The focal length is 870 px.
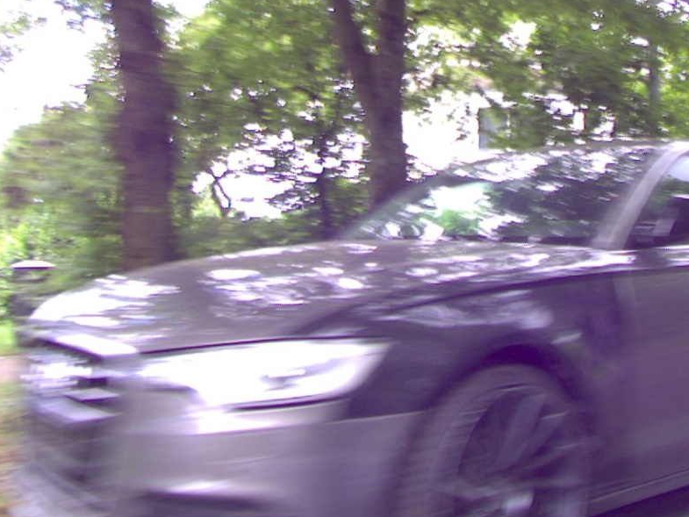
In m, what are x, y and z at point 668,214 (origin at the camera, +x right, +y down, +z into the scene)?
(1.09, -0.14, 2.89)

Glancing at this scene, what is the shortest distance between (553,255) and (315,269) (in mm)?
719

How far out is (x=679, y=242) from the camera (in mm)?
2974

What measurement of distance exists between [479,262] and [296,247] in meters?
0.67

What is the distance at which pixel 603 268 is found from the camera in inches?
104

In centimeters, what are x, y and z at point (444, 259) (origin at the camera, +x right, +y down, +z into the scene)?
(29, 0, 247)

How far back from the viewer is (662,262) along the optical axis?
9.23 ft

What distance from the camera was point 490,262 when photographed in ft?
7.97

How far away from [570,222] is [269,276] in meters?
1.13

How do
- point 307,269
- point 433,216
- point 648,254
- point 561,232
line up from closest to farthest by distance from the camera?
point 307,269 < point 648,254 < point 561,232 < point 433,216

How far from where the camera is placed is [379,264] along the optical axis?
94.6 inches

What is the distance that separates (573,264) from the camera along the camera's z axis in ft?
8.16

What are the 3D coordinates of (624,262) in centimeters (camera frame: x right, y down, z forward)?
(88, 1, 272)

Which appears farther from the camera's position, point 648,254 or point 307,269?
point 648,254

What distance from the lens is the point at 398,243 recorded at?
2.75 metres

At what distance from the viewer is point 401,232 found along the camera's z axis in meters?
3.39

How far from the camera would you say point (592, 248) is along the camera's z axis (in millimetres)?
2673

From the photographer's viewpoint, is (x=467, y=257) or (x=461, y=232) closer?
(x=467, y=257)

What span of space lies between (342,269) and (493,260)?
453 millimetres

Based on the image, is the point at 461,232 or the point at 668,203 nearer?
the point at 668,203

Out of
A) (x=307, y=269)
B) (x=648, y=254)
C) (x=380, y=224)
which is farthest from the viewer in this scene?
(x=380, y=224)

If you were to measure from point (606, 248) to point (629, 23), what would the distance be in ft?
13.5

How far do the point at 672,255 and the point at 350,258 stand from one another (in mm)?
1121
